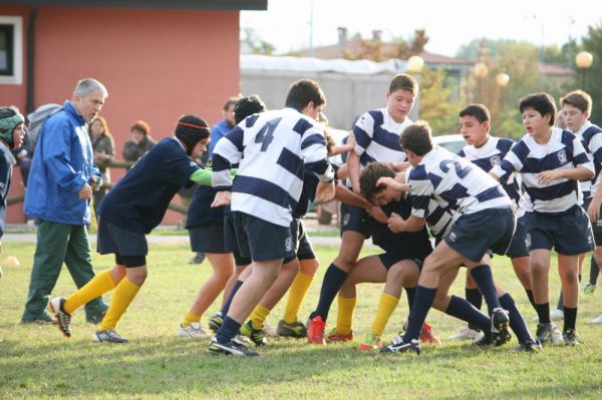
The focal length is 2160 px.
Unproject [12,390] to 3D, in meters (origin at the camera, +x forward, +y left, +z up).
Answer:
(12.01, 1.60, -1.06)

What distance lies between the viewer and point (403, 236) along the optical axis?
15.4m

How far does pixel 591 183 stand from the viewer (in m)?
20.6

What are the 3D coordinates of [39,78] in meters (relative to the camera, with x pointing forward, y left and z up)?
(42.16, 5.09, 2.36)

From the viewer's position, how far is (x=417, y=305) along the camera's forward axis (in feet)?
47.0

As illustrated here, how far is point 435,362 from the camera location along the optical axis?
13750mm

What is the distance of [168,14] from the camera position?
4303 centimetres

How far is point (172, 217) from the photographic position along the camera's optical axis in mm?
43187

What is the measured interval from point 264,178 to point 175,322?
4313 mm

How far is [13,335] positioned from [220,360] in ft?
9.81

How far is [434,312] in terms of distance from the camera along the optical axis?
2002cm

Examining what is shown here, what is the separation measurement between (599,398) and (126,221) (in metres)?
5.09

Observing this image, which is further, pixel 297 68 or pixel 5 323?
pixel 297 68

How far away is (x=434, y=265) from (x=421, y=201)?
1.45ft

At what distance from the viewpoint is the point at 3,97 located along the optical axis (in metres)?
41.4

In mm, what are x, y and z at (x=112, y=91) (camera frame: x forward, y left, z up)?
(43062, 3744, 2156)

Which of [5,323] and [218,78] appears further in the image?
[218,78]

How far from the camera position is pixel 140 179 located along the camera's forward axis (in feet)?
51.1

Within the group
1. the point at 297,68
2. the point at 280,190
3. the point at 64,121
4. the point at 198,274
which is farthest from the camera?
the point at 297,68

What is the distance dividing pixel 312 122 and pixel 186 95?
29.6 m

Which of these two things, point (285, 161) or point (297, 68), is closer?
point (285, 161)

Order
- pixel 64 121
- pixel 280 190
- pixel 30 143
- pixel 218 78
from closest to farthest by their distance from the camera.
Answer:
pixel 280 190 < pixel 64 121 < pixel 30 143 < pixel 218 78

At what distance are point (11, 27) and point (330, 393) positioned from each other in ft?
99.8
